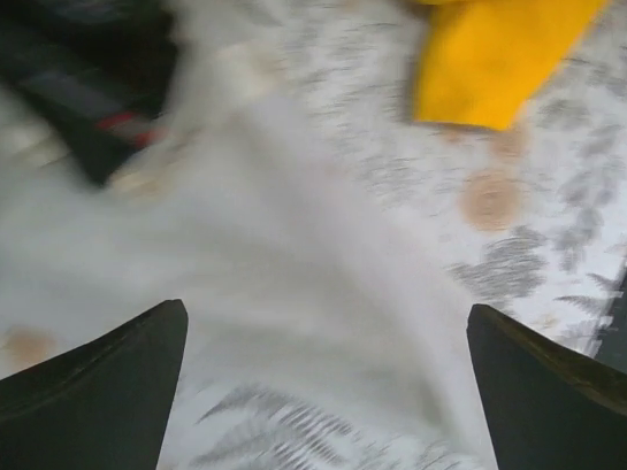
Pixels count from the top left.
The estimated distance from pixel (392, 272) to the yellow garment at (490, 37) is 0.154 m.
The z-distance from the camera to the yellow garment at (490, 37) is 0.288 m.
The distance from the camera to pixel (489, 99) comes out to 0.289 m.
The camera is separated from pixel (296, 16) by 0.308 m.
In the real scene, pixel (489, 99) and pixel (313, 184) are separated by 0.117 m, point to point.
